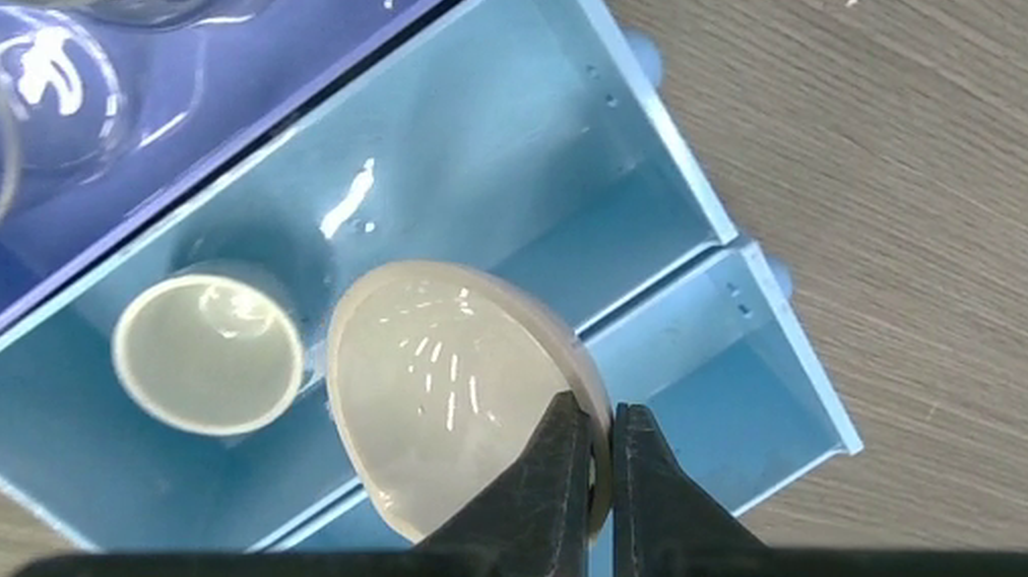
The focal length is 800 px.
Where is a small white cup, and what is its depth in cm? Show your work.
Location: (210, 352)
Endpoints: (131, 394), (292, 313)
Apparent size = sqrt((292 - 131)^2 + (394 - 313)^2) = 180 px
Real size ≈ 4.6 cm
Distance from the camera = focal length * real size / apparent size = 800 * 4.6 / 180 = 20.4 cm
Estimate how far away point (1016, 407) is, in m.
0.325
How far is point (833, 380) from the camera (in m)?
0.300
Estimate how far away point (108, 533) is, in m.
0.188
